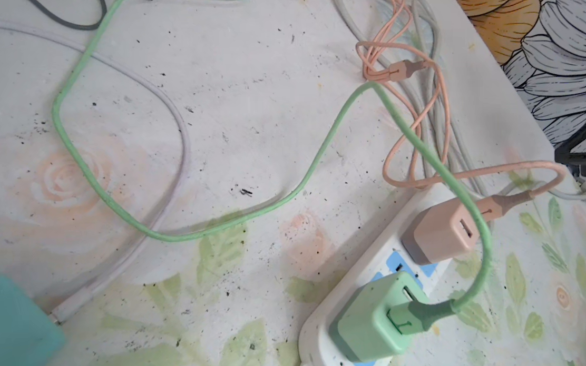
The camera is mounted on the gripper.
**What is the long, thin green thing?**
a charging cable

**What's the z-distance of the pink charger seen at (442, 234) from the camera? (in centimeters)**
Approx. 22.9 cm

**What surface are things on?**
a white floral-patterned surface

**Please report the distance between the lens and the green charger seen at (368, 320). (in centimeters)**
Approx. 17.7 cm

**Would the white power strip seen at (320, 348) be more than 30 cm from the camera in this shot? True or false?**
False

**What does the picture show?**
Green and pink chargers with matching cables are plugged into a white power strip, with other cables lying nearby.

